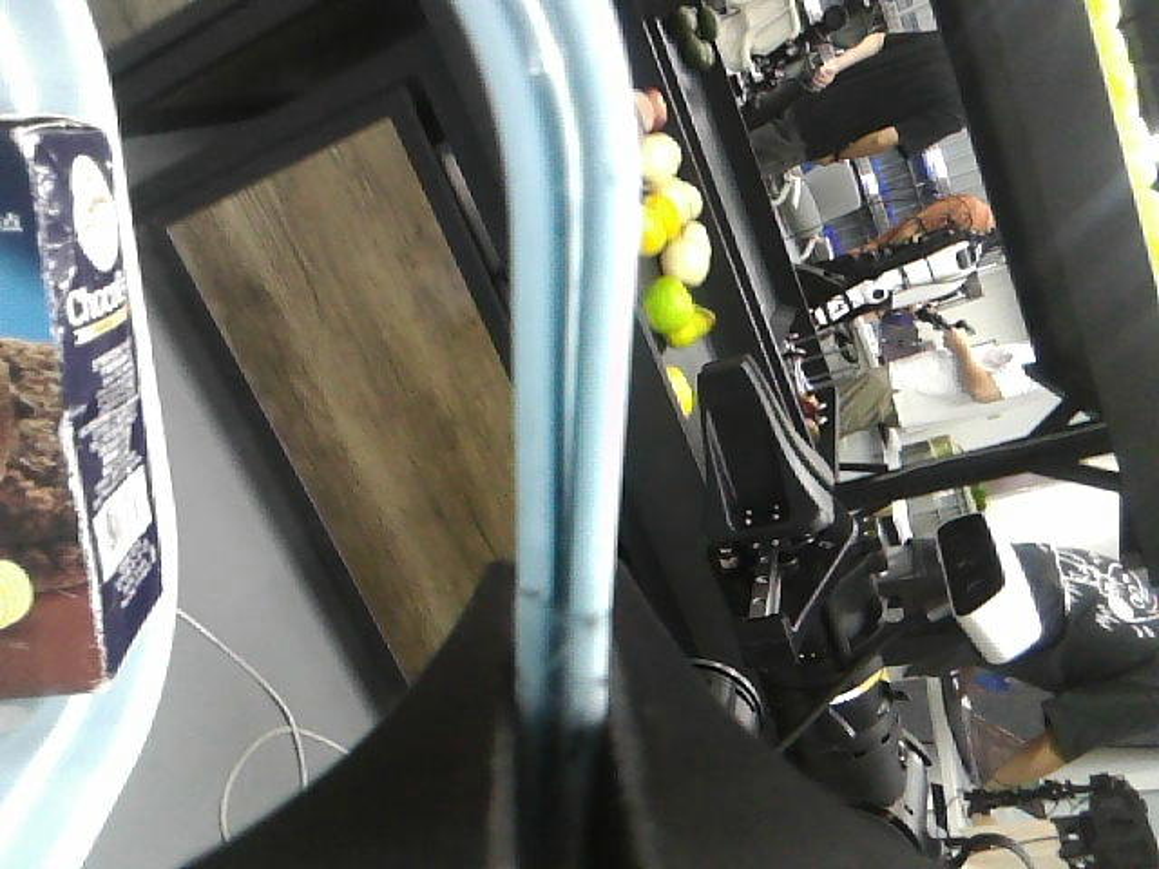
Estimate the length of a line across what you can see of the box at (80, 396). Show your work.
Real span ≈ 12.7 cm
Endpoints: (80, 124), (80, 690)
Span in the image = 690 - 124 = 566 px
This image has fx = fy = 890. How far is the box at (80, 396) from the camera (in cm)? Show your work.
Depth = focal length × real span / span in the image = 890 × 12.7 / 566 = 20.0 cm
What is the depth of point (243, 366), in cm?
135.7
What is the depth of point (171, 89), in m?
1.218
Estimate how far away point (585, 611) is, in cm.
9.5
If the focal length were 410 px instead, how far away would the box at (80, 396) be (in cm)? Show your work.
Depth = focal length × real span / span in the image = 410 × 12.7 / 566 = 9.2 cm
